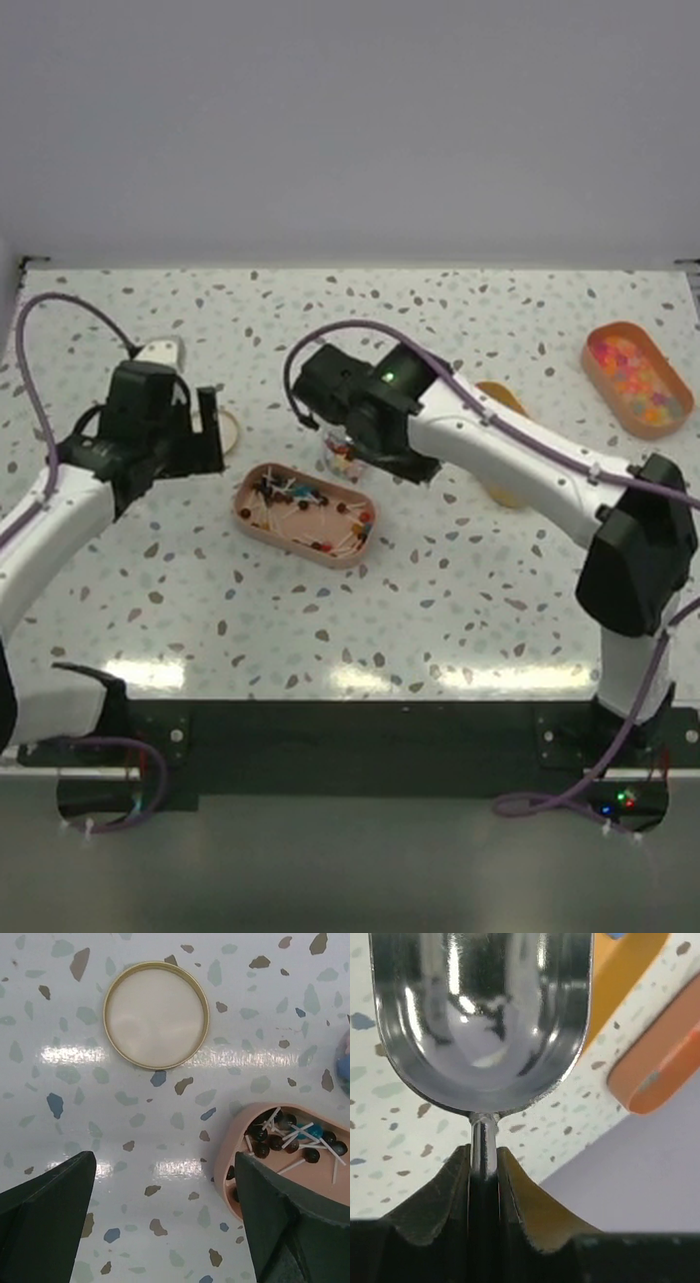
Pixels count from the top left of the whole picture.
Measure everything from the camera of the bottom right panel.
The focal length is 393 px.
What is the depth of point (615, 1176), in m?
0.617
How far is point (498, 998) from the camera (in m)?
0.133
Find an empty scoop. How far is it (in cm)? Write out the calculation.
Position in the image: (479, 979)
Opposite edges: (373, 990), (590, 990)
Size in pixels = 590 - 373 = 217 px
True size ≈ 7.7 cm
Depth = focal length * true size / size in pixels = 393 * 7.7 / 217 = 13.9 cm
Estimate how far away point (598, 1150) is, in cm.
64.3
